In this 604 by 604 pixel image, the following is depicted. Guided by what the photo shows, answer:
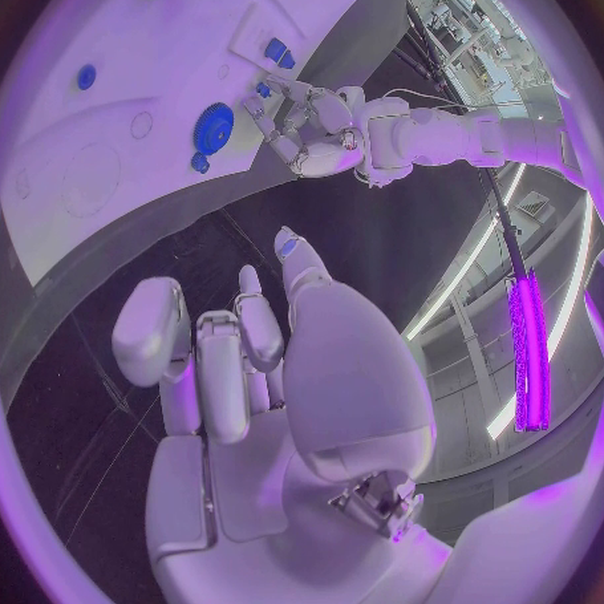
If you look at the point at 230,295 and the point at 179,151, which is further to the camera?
the point at 230,295

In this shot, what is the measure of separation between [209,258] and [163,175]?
59.7cm

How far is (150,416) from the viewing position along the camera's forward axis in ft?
1.561

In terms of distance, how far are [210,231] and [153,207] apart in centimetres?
58.2

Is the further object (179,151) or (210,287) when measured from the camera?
(210,287)

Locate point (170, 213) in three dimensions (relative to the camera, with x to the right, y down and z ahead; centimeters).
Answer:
(-20.6, -11.2, 22.5)

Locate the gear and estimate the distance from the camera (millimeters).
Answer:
(214, 122), 162 millimeters

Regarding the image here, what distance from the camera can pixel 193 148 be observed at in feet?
0.581

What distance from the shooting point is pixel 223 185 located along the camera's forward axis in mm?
311

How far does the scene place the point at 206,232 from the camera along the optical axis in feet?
2.295

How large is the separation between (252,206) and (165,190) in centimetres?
62.5

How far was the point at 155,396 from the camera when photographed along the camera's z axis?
505 mm

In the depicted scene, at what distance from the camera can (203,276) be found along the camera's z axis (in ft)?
2.297

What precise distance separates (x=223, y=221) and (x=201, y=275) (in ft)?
0.744

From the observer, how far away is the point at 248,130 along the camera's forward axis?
0.815 feet

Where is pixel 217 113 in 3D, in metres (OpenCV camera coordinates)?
(-0.103, -0.184, 0.158)

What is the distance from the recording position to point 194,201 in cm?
26.2
